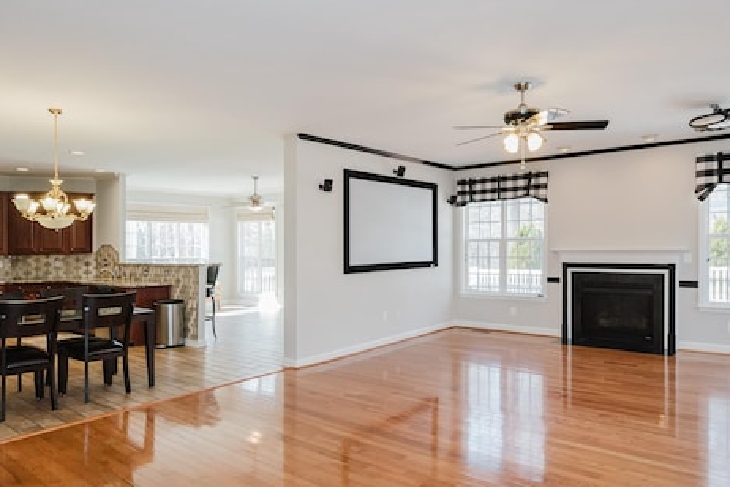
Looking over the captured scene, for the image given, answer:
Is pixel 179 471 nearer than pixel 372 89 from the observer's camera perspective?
Yes

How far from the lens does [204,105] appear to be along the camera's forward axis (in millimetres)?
4709

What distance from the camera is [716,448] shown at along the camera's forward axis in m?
3.41

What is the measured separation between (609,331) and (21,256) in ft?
29.4

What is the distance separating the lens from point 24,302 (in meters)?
4.09

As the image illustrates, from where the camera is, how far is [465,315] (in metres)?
8.28

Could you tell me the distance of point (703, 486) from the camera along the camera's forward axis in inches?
114

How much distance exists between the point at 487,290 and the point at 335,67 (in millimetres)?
5186

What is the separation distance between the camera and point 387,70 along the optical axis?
378 centimetres

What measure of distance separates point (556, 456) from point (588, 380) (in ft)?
6.74

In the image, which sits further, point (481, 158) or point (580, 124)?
point (481, 158)

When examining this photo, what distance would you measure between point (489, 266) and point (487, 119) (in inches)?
130

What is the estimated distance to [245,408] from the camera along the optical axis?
438 cm

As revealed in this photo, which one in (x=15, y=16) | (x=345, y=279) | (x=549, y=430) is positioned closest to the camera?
(x=15, y=16)

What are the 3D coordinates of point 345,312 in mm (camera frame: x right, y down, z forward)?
(-230, 810, 6420)

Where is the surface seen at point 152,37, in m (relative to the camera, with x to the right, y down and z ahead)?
(-1.23, -1.20, 3.18)

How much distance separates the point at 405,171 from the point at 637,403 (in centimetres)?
409

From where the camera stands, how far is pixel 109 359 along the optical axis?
16.1 ft

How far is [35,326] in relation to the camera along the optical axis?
4202 millimetres

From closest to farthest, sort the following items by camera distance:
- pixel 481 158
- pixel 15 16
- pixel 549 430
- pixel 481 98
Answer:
pixel 15 16 → pixel 549 430 → pixel 481 98 → pixel 481 158

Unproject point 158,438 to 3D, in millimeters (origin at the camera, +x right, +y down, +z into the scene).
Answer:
(-1396, 1322, 3712)

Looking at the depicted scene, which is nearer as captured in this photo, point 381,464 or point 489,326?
point 381,464

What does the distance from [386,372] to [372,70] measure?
122 inches
